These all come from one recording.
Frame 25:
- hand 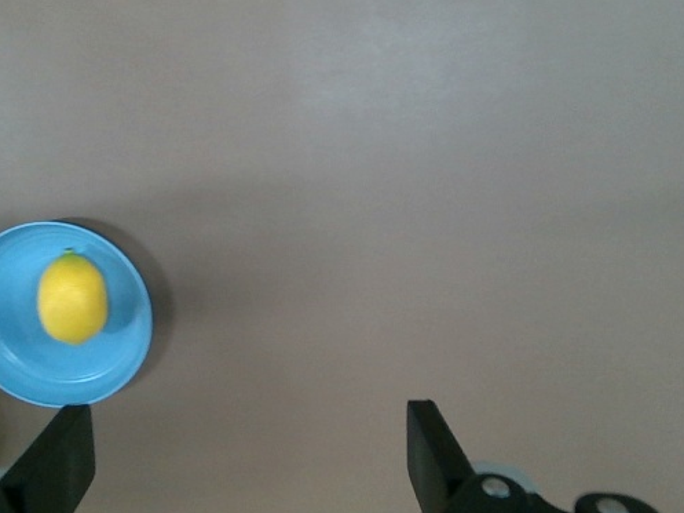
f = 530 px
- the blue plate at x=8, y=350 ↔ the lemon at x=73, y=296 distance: 12.7 cm.
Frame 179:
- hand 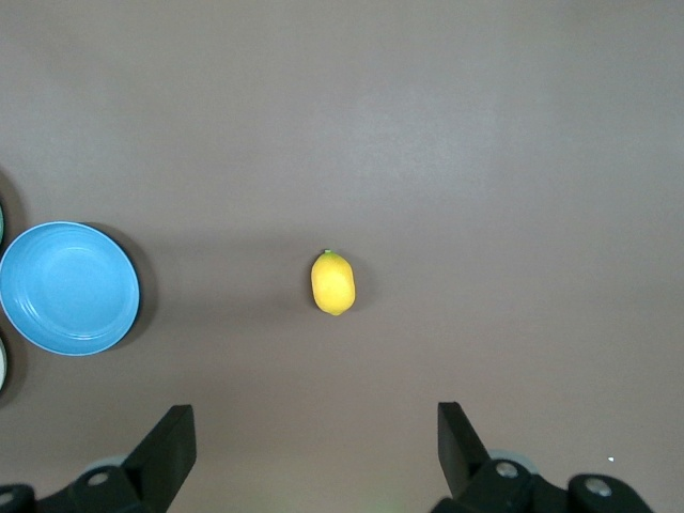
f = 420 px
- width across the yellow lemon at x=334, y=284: 5.8 cm.
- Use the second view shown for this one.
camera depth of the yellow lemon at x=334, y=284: 55.2 cm.
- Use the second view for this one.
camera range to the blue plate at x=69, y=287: 59.8 cm.
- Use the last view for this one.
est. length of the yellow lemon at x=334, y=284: 9.2 cm.
